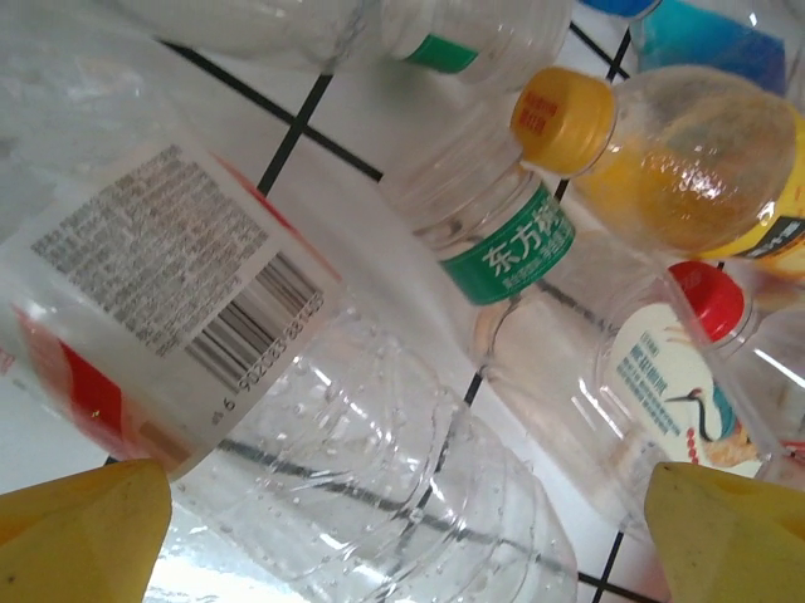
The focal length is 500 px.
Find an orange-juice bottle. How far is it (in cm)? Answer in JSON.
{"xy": [683, 157], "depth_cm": 16.4}
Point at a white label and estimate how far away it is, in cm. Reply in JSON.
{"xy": [655, 371], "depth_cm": 14.2}
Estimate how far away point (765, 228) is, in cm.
16.8
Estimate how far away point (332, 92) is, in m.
0.163
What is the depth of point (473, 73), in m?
0.157
